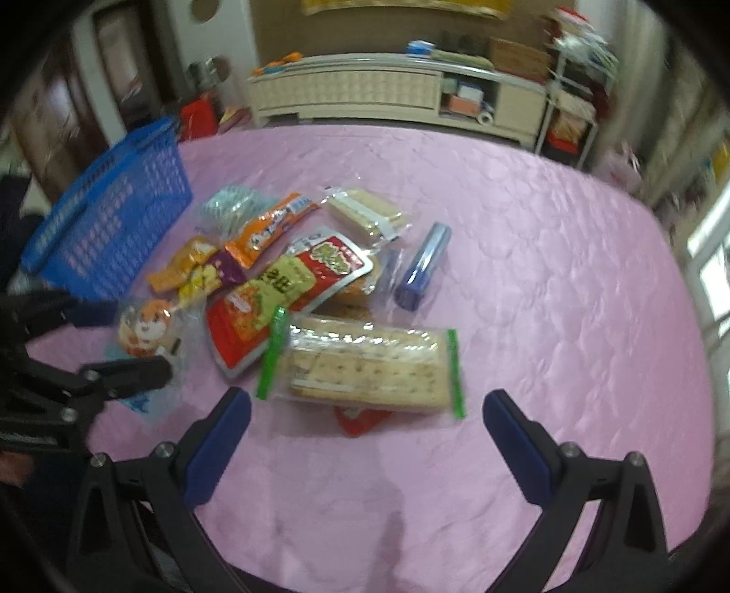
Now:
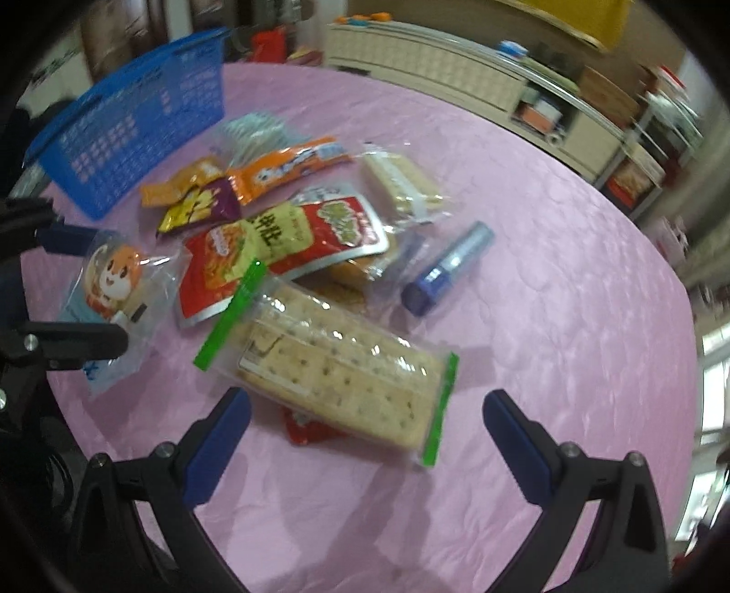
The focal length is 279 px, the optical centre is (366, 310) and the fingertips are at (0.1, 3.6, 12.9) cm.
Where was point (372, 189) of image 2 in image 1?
[345, 225]
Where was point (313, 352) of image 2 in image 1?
[345, 358]
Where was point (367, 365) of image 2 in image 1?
[388, 355]
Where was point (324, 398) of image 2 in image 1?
[364, 389]
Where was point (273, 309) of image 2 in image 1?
[304, 336]
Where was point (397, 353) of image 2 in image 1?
[407, 340]
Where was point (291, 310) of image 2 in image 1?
[318, 333]
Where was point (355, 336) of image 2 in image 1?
[372, 337]
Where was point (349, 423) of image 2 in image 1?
[388, 401]
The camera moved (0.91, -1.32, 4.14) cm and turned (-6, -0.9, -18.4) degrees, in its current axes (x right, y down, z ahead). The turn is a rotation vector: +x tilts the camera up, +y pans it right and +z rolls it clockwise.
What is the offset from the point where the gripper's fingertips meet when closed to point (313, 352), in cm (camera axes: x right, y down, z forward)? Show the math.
Same point in image 1: (345, 358)
Lens distortion: small
With the camera's turn undone = (345, 358) rotated by (6, 0.9, 18.4) degrees = (340, 321)
Disparity in y = 321 − 352 = -31 px
Pixels from centre = 321 − 310 = 11 px
Depth = (focal length × move down − pixels from centre × move ahead) / disparity = (279 × (-1.32) − 11 × 4.14) / (-31) = (-368.28 − 45.54) / (-31) = -413.82 / (-31) = 13.3 cm
Right of the camera = (x − centre x) × depth / focal length = (313 − 366) × 13.3 / 279 = -2.5 cm
Down from the camera = (y − centre y) × depth / focal length = (352 − 310) × 13.3 / 279 = 2.0 cm
From the fingertips = (right, down, depth) − fingertips = (-2.5, 2.0, 13.3) − (0.1, 3.6, 12.9) = (-2.6, -1.6, 0.4) cm
Would the fingertips close on that exact spot? maybe
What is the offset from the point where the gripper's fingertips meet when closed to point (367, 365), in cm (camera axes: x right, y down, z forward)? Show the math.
Same point in image 1: (388, 355)
Lens distortion: small
With the camera's turn undone = (388, 355) rotated by (6, 0.9, 18.4) degrees = (382, 331)
Disparity in y = 331 − 365 = -34 px
Pixels from centre = 331 − 310 = 21 px
Depth = (focal length × move down − pixels from centre × move ahead) / disparity = (279 × (-1.32) − 21 × 4.14) / (-34) = (-368.28 − 86.94) / (-34) = -455.22 / (-34) = 13.4 cm
Right of the camera = (x − centre x) × depth / focal length = (367 − 366) × 13.4 / 279 = 0.0 cm
Down from the camera = (y − centre y) × depth / focal length = (365 − 310) × 13.4 / 279 = 2.6 cm
From the fingertips = (right, down, depth) − fingertips = (0.0, 2.6, 13.4) − (0.1, 3.6, 12.9) = (-0.1, -1.0, 0.5) cm
Would the fingertips close on that exact spot? maybe
